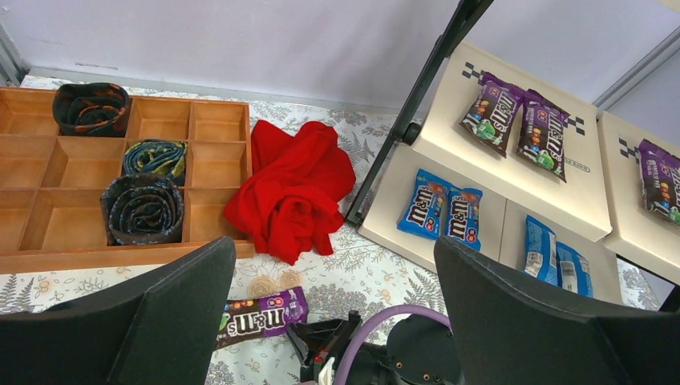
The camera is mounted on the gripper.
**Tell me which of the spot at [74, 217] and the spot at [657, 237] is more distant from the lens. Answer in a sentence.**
Of the spot at [74, 217] and the spot at [657, 237], the one with the larger depth is the spot at [74, 217].

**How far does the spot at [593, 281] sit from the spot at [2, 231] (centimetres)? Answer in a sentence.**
The distance of the spot at [2, 231] from the spot at [593, 281] is about 87.4 centimetres.

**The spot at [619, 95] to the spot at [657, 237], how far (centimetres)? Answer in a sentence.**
distance from the spot at [619, 95] to the spot at [657, 237] is roughly 56.6 centimetres

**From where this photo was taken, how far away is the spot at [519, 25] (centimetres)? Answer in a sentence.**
From the lens, the spot at [519, 25] is about 63.5 centimetres away.

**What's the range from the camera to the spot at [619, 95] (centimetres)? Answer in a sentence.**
The distance from the camera to the spot at [619, 95] is 77.7 centimetres.

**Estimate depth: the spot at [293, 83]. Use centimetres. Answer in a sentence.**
The photo places the spot at [293, 83] at a depth of 66.9 centimetres.

